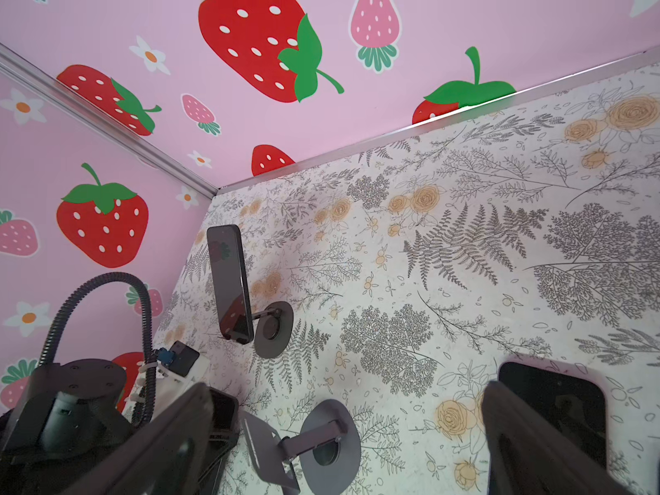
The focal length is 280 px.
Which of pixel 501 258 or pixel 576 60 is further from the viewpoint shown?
pixel 576 60

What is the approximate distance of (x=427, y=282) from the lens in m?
0.323

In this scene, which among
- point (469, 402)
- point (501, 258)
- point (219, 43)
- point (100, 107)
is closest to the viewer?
point (469, 402)

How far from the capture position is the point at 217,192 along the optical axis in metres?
0.819

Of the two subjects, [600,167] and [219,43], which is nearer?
[600,167]

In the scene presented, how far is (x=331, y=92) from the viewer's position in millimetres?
458

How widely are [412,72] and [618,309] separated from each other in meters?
0.353

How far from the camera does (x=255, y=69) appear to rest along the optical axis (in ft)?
1.513

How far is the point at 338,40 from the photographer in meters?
0.382

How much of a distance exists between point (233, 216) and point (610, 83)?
69.1 cm

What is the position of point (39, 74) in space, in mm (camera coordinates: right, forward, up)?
(-594, 600, 333)

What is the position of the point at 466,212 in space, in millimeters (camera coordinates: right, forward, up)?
(167, 327, 40)

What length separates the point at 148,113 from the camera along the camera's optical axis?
0.636 meters

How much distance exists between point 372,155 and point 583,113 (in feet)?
0.908

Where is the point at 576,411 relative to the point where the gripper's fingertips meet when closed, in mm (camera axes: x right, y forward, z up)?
(181, 105, -66)

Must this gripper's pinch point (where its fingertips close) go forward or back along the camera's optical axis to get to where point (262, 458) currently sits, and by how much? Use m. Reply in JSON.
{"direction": "forward", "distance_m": 0.143}

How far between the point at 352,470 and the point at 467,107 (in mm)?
473

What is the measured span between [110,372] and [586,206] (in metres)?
0.482

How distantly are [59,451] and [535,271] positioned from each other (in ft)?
1.448

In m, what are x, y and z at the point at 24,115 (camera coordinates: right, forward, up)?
(-0.614, 0.592, 0.248)

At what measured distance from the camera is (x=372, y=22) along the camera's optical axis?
34.9cm

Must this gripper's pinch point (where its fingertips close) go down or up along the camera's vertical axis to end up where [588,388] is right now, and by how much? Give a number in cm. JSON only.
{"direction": "down", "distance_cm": 5.1}

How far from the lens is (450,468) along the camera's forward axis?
0.797 ft

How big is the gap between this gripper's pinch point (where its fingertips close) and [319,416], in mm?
284

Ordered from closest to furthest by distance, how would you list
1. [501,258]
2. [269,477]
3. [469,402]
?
[269,477], [469,402], [501,258]

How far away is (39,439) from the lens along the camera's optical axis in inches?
9.43

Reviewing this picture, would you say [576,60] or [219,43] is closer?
[576,60]
